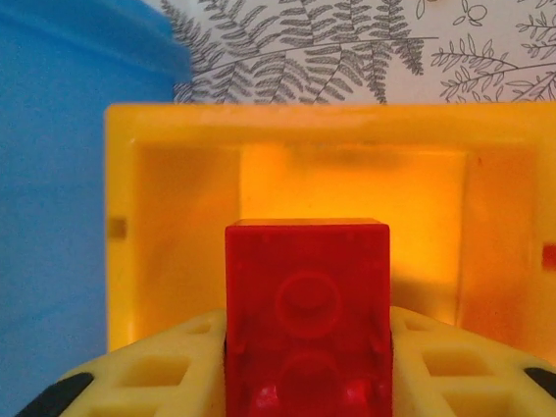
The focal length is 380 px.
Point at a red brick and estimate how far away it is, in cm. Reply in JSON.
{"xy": [307, 314], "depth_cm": 7.5}
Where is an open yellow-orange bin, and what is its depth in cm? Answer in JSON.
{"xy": [515, 142], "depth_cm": 8.5}
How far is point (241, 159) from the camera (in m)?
0.175
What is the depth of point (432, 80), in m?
0.160
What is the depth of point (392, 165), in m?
0.162
